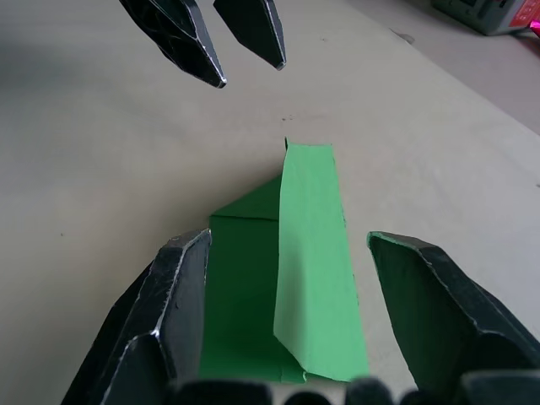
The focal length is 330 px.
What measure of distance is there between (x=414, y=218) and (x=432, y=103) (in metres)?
0.136

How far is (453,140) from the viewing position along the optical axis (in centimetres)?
23.5

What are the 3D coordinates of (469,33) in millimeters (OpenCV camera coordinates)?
(238, -202, 392)

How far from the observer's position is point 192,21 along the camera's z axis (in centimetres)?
13.5

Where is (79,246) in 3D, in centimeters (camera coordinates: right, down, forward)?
(-8.2, 1.9, 14.0)

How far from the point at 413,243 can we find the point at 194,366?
5.8 cm

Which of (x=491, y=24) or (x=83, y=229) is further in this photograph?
(x=491, y=24)

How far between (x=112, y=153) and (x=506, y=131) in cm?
28.2

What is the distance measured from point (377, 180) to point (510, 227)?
7.8 centimetres

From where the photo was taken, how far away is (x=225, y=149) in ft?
0.646

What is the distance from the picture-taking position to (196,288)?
7.9 cm

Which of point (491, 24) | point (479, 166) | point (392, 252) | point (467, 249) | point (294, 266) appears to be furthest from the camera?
point (491, 24)

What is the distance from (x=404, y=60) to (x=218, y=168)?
9.30 inches

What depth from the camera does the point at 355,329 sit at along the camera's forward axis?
0.421 feet

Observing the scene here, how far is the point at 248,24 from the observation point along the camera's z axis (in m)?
0.154

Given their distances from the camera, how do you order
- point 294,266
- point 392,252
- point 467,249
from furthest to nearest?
1. point 467,249
2. point 294,266
3. point 392,252

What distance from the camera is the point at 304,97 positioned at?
245mm

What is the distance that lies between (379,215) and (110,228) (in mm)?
133

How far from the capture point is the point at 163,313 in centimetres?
6.1

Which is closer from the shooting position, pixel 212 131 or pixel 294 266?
pixel 294 266

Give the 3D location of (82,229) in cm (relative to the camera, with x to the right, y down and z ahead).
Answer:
(-8.4, 1.2, 14.6)

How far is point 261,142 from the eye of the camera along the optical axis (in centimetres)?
20.5

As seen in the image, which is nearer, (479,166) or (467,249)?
(467,249)
